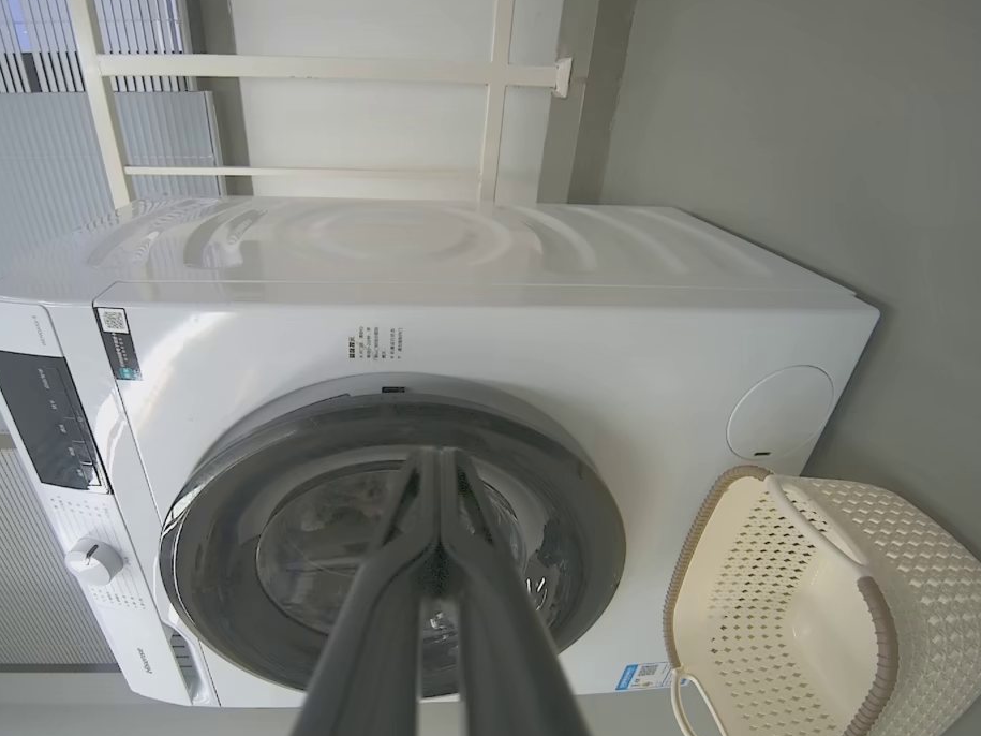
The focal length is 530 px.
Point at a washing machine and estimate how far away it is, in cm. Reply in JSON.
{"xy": [235, 344], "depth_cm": 41.7}
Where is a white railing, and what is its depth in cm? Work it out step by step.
Pixel: (492, 74)
Edges: (88, 99), (504, 99)
Size in pixels = 504 - 88 = 416 px
True size ~ 78.9 cm
Distance from the camera = focal length * true size / size in pixels = 530 * 78.9 / 416 = 100.5 cm
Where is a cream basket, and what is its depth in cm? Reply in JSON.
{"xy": [840, 616], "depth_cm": 51.1}
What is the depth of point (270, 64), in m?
0.895
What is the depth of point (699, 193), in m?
0.712
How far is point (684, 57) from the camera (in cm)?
75.0
